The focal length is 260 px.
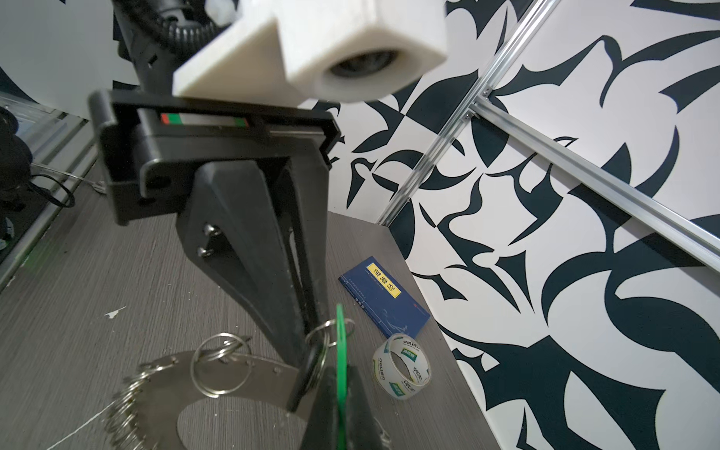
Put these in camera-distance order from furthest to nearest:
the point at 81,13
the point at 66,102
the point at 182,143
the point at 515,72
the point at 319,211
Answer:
the point at 515,72 → the point at 66,102 → the point at 81,13 → the point at 319,211 → the point at 182,143

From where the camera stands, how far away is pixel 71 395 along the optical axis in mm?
230

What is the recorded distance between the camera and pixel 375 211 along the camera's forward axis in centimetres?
88.7

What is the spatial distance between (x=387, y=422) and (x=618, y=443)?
336 mm

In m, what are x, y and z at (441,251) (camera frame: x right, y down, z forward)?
(0.214, 0.069, 0.718)

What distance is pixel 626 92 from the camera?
486 millimetres

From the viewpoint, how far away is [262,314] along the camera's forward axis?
0.360 feet

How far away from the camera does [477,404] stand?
0.529 metres

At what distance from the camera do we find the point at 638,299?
42.6 cm

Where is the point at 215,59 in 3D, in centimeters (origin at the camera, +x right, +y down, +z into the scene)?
(-4.3, -4.6, 7.6)

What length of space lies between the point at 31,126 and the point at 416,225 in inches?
33.17

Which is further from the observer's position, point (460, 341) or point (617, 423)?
point (460, 341)

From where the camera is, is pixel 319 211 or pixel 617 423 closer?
pixel 319 211

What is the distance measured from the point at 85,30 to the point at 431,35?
2.103 ft

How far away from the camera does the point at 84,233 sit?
1.110ft

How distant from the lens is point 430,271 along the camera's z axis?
731mm

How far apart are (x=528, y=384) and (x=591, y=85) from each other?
536 millimetres

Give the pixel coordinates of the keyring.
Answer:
(166, 382)
